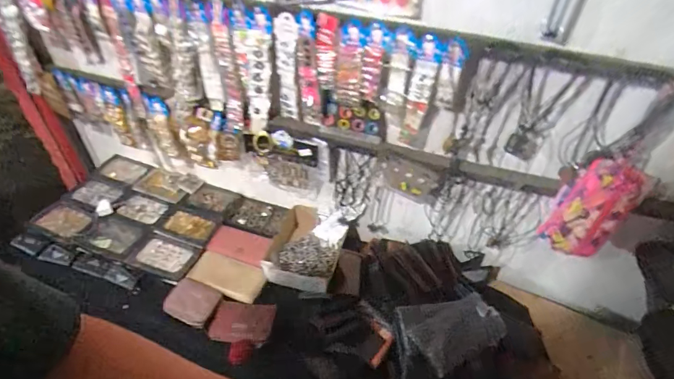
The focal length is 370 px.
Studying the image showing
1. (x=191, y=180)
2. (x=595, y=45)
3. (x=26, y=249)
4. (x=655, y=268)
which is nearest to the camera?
(x=595, y=45)

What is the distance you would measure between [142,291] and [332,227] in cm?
51.5

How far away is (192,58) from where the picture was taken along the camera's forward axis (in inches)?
34.17

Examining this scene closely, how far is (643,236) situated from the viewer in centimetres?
81.7

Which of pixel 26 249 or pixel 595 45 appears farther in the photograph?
pixel 26 249

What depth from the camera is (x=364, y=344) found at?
32.59 inches

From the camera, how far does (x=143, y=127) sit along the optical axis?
1069 mm

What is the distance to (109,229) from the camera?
1.088m

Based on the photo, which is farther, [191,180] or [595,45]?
[191,180]

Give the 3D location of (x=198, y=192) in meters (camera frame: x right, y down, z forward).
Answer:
(-0.448, 0.011, 1.209)

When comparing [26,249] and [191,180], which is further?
[191,180]

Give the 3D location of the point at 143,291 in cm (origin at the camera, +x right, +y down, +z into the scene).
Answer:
(-48.9, 25.8, 94.5)

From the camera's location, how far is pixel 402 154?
2.781 feet

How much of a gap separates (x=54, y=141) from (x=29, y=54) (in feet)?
1.207

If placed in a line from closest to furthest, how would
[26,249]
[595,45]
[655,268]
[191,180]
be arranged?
[595,45], [655,268], [26,249], [191,180]

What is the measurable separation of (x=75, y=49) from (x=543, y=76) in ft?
3.777

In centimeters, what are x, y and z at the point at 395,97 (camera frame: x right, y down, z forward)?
(11.8, -18.6, 75.8)

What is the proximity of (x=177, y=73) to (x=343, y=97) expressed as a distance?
42.4cm

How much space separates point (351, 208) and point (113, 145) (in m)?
0.857

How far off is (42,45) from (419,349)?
4.226 ft

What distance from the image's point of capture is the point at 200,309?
36.27 inches

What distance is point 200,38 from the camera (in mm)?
834

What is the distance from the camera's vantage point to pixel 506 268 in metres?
1.035
